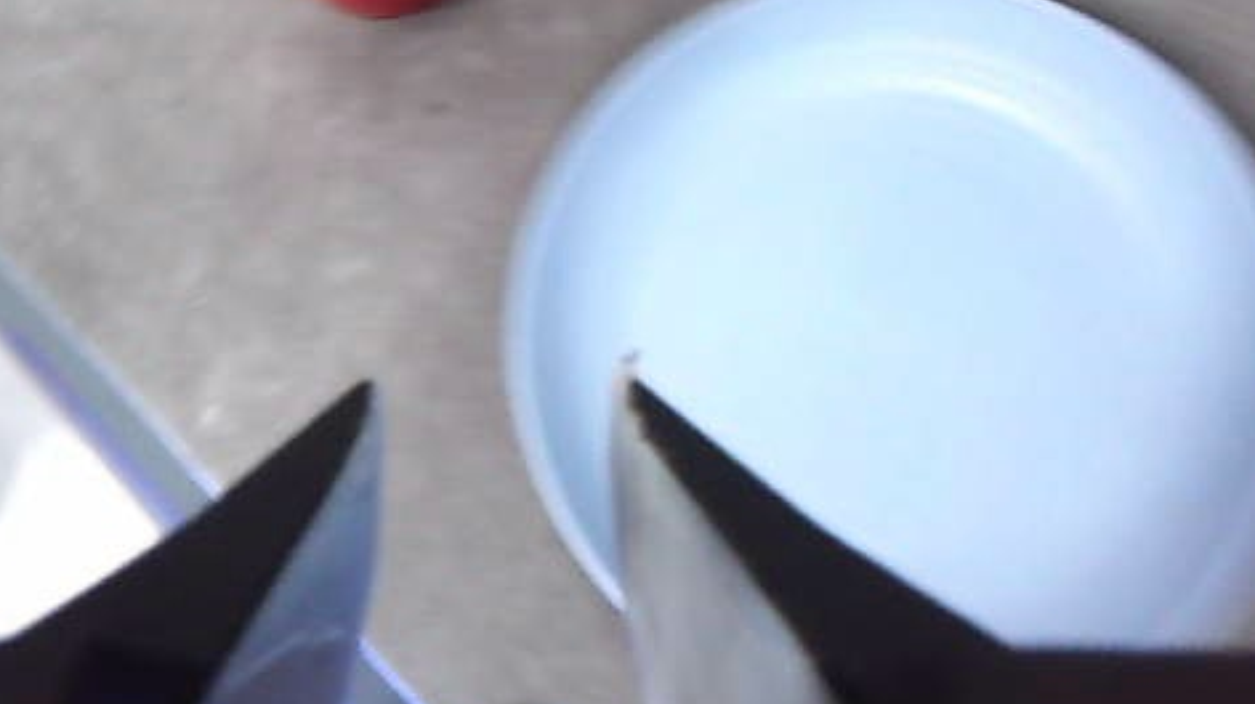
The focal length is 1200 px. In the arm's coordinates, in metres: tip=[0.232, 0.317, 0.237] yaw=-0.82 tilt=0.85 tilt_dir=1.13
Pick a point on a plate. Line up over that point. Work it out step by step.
Plate: pixel (923, 237)
Going straight down, the gripper lands at: (814, 573)
Offset right in the image ≈ 0.039 m
Offset up in the image ≈ 0.088 m
Image right, in the arm's axes = (cos(yaw), sin(yaw)) = (cos(-0.82), sin(-0.82)) = (0.682, -0.731)
Image up, in the arm's axes = (-sin(yaw), cos(yaw)) = (0.731, 0.682)
Move = offset right × image right + offset up × image up = 0.039 × (0.682, -0.731) + 0.088 × (0.731, 0.682) = (0.091, 0.032) m
Target = tip + move = (0.232, 0.317) + (0.091, 0.032) = (0.323, 0.349) m
Distance to move = √(0.091² + 0.032²) = 0.096 m
Already lined up (within 0.02 m)? 0.096 ≥ 0.02, so no
